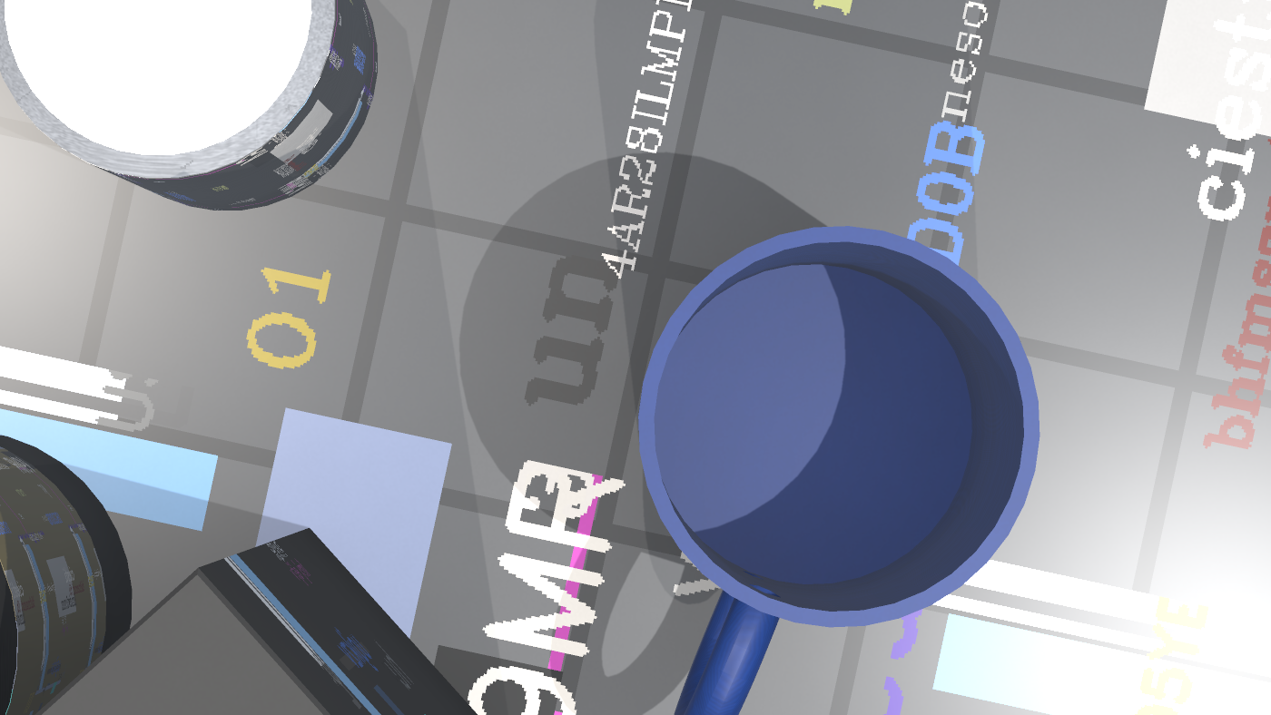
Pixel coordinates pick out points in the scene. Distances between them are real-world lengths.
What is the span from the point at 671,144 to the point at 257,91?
5.72 inches

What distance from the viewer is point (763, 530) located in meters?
0.81

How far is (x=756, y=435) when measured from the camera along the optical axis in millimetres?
808

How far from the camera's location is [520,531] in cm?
81.2

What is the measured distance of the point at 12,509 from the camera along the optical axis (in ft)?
2.31

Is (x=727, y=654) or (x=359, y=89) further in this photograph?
(x=359, y=89)

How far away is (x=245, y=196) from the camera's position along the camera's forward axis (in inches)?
30.31

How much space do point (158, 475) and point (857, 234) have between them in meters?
0.19

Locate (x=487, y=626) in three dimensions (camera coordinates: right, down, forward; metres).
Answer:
(-0.033, 0.059, 0.811)

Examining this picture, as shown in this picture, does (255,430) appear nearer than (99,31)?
No

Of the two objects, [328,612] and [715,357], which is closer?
[328,612]

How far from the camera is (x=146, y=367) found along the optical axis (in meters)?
0.81

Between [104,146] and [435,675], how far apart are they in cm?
16.2

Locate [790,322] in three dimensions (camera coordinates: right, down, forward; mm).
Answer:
(34, -8, 808)

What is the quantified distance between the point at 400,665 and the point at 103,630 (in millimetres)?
65

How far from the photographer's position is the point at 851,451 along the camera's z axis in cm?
80.8

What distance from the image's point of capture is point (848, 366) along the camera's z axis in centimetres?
80.8
